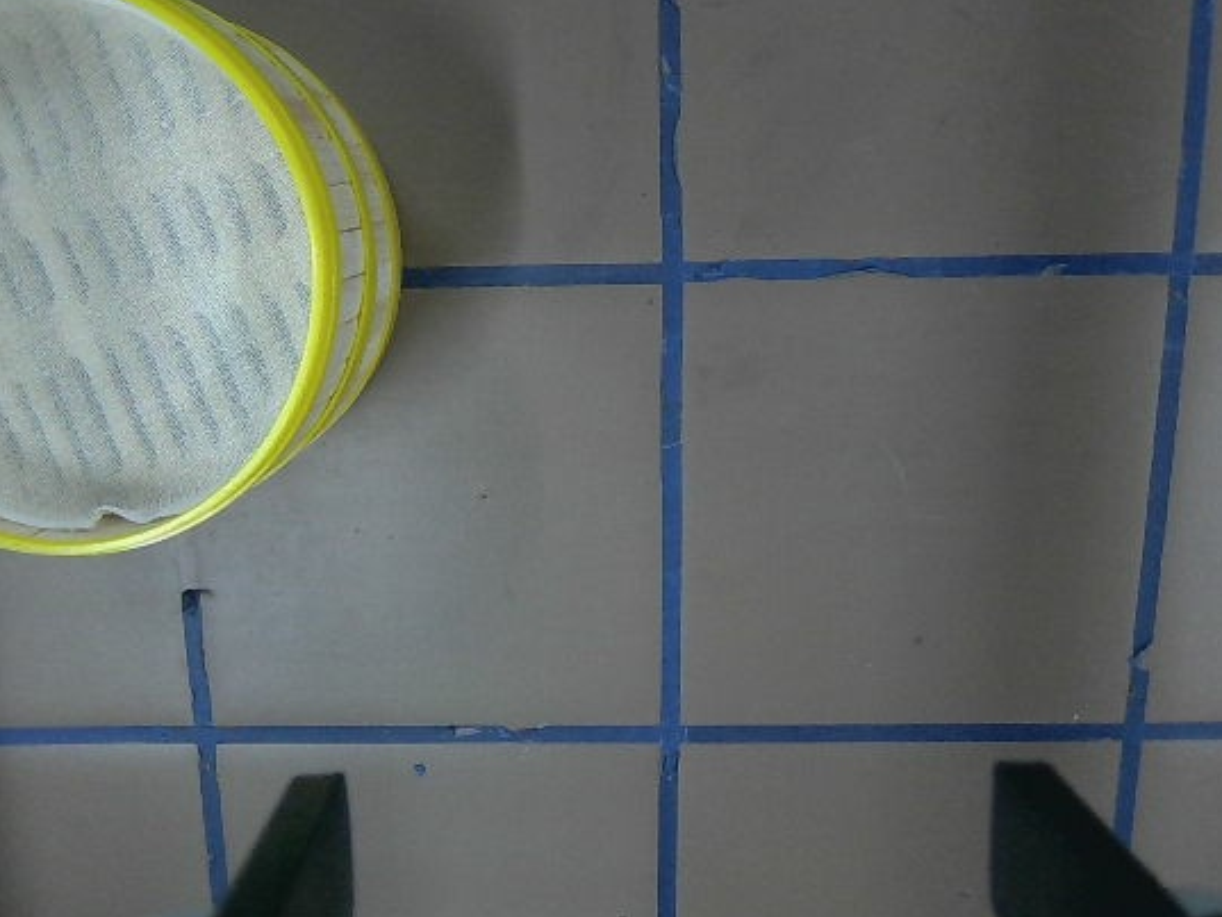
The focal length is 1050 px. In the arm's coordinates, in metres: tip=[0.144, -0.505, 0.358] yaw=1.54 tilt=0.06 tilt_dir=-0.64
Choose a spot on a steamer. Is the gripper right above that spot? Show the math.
Steamer: pixel (80, 251)
Spot straight below the gripper: (638, 426)
Gap right in the picture ~ -0.218 m
Gap up in the picture ~ 0.088 m
Picture right, in the arm's axes = (cos(yaw), sin(yaw)) = (cos(1.54), sin(1.54)) = (0.031, 1.000)
Picture up, in the arm's axes = (-sin(yaw), cos(yaw)) = (-1.000, 0.031)
Move = gap right * picture right + gap up * picture up = -0.218 * (0.031, 1.000) + 0.088 * (-1.000, 0.031) = (-0.095, -0.215) m
Target = tip + move = (0.144, -0.505) + (-0.095, -0.215) = (0.049, -0.720) m
Length of the move = sqrt((-0.095)**2 + (-0.215)**2) = 0.235 m
Lined up (within 0.02 m)? 0.235 >= 0.02, so no
